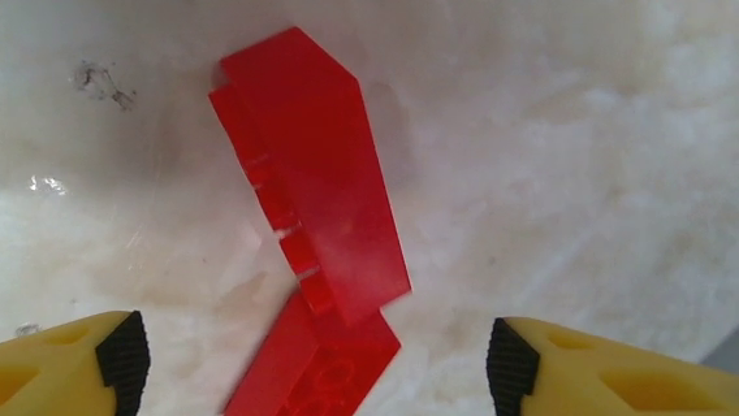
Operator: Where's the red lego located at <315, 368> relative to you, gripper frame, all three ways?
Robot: 1 millimetre to the left, 47 millimetres down, 34 millimetres forward
